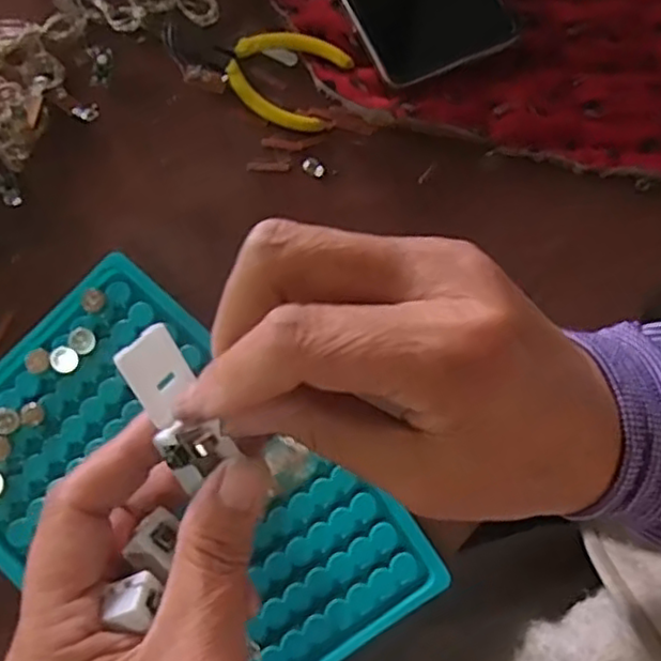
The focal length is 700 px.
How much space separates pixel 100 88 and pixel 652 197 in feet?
0.980

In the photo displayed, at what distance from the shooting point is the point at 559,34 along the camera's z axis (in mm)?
381

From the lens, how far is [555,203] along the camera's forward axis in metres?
0.369

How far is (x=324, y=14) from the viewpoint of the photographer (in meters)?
0.385

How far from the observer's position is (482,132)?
36.9 centimetres

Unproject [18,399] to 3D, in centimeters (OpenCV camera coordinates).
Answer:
(-14.2, 3.1, 32.1)

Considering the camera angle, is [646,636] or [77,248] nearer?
[646,636]

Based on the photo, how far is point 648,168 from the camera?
1.193ft

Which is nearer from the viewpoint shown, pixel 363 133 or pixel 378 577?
pixel 378 577

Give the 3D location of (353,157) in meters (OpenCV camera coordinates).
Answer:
(0.012, -0.091, 0.370)

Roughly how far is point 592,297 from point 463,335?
23.5 cm

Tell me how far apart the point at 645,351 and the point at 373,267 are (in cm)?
10.6

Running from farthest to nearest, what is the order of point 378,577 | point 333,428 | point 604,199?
1. point 604,199
2. point 378,577
3. point 333,428

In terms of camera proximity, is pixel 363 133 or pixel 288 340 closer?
pixel 288 340

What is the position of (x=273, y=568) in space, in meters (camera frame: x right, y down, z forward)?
(-0.025, 0.106, 0.313)

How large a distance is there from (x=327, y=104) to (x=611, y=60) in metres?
0.154

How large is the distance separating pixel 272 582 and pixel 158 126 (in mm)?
243

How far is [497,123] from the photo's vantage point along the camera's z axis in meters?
0.367

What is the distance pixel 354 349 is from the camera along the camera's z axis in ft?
0.551

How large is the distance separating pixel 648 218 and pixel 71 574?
1.037 ft

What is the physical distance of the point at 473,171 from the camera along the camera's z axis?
0.371 meters

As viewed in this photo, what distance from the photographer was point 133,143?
380mm

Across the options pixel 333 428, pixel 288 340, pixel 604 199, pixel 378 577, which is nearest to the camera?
pixel 288 340
